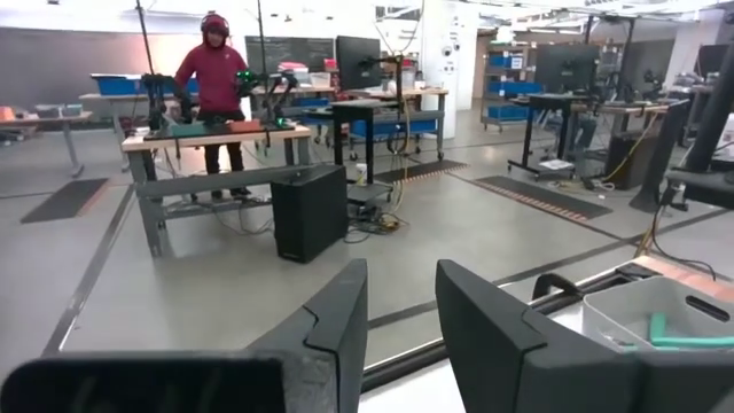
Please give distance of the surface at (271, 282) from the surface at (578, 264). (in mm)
approx. 2079 mm

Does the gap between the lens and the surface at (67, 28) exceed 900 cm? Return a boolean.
false

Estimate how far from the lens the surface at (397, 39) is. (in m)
approx. 5.325 m

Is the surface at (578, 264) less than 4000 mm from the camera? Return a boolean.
true

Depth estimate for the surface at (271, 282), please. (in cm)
approx. 233.5 cm

